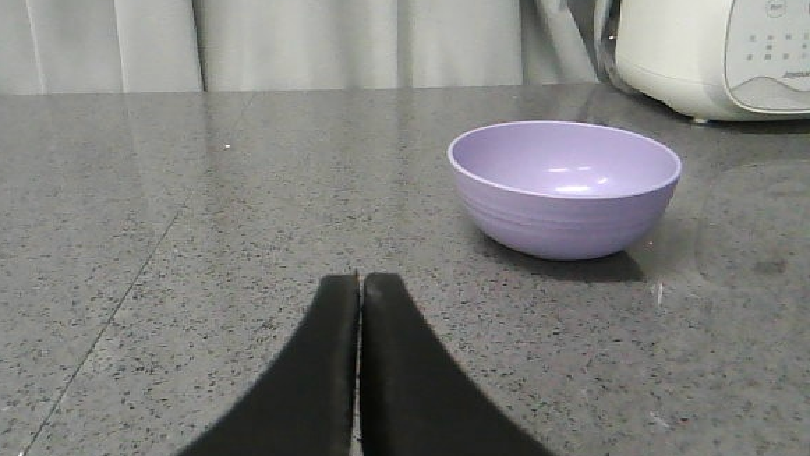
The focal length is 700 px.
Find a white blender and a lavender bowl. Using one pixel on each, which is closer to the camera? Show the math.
White blender: at (715, 0), depth ≈ 60.3 cm
Lavender bowl: at (551, 201), depth ≈ 36.5 cm
Compare the depths: 36.5 < 60.3
Answer: lavender bowl
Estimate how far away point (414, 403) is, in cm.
7.9
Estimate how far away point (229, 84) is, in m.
0.84
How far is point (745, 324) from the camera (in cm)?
35.5
